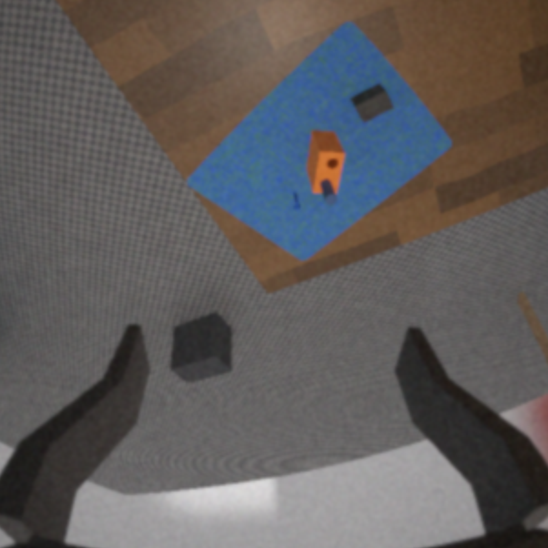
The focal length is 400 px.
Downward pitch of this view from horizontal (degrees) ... 44°
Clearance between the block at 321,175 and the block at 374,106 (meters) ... 0.039 metres
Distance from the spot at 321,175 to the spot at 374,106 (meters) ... 0.109 metres
